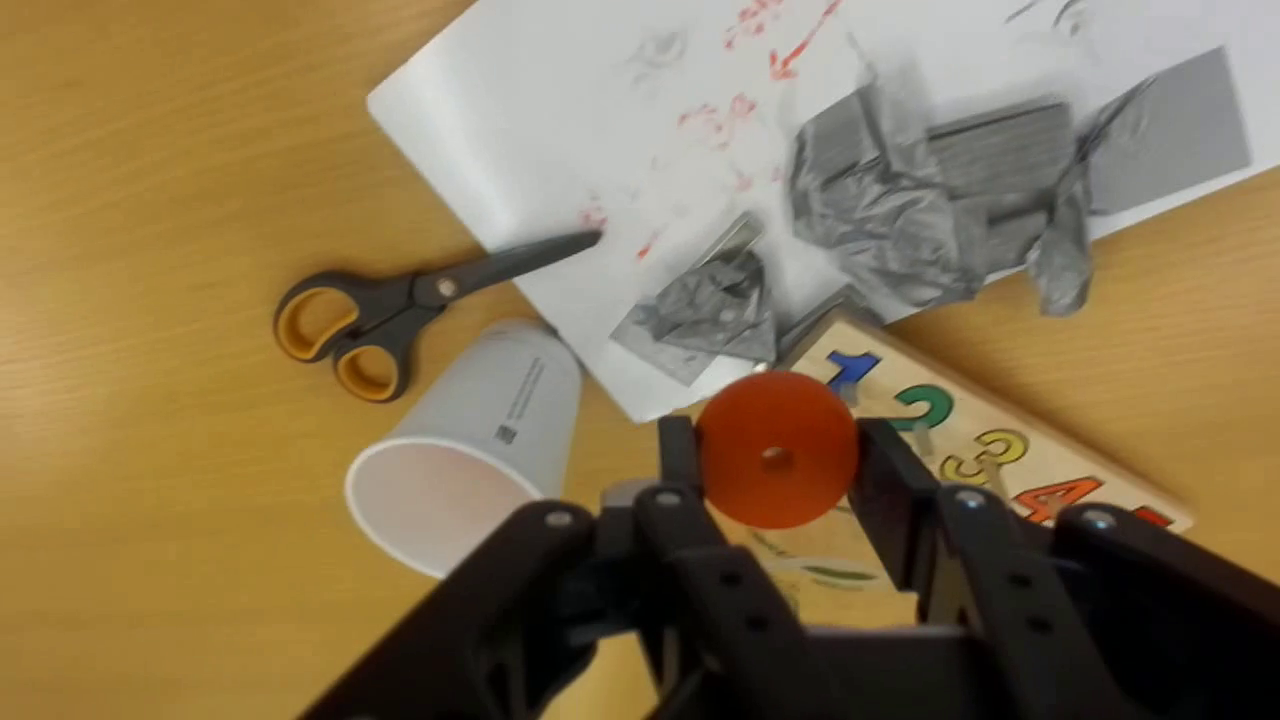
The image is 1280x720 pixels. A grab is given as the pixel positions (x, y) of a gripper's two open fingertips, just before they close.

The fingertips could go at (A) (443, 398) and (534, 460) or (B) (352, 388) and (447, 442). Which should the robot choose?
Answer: B

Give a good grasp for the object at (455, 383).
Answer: [[402, 374], [572, 482]]

